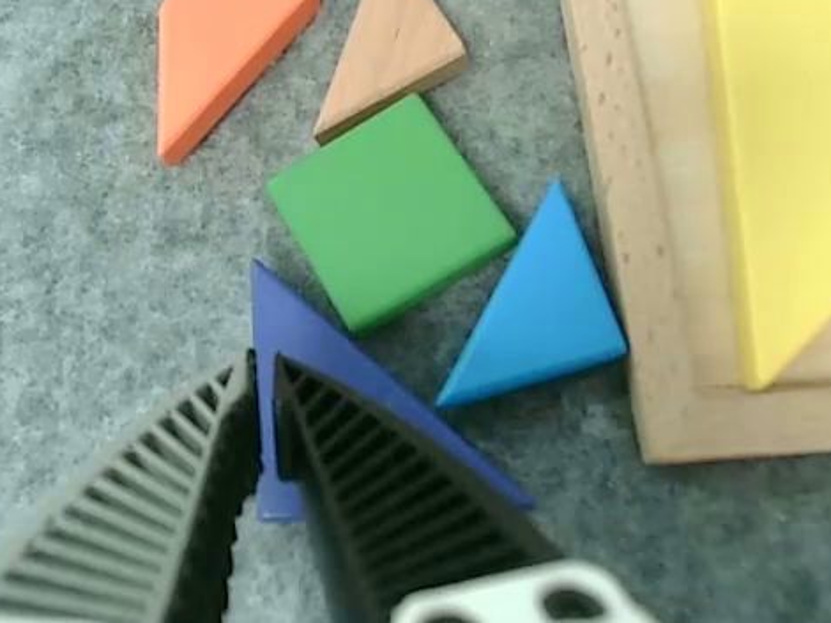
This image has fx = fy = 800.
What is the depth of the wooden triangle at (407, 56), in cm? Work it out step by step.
Real size ~ 2.3 cm
Edges: (348, 35), (455, 74)
Apparent size = sqrt((455 - 348)**2 + (74 - 35)**2) = 114 px
Distance = focal length * real size / apparent size = 800 * 2.3 / 114 = 16.1 cm
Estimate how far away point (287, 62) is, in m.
0.173
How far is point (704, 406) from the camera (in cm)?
13.5
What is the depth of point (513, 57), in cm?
16.7
